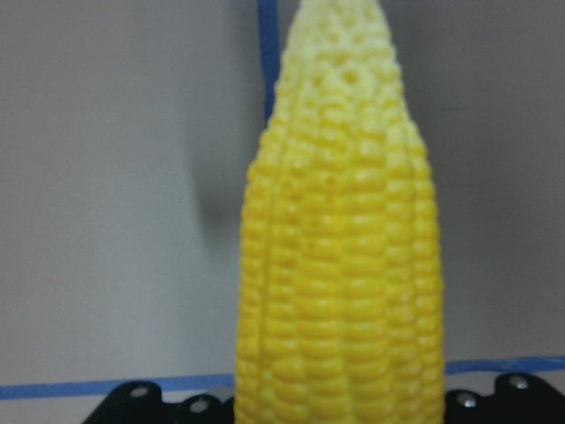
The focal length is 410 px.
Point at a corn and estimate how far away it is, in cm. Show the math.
Location: (340, 333)
Endpoints: (243, 212), (436, 212)
Span in the image = 436 − 243 = 193 px
Physical span ≈ 5.2 cm
Distance = focal length × physical span ÷ span in the image = 410 × 5.2 ÷ 193 = 11.0 cm
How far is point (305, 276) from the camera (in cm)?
10.3
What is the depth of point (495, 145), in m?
0.221
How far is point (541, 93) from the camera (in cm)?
21.5
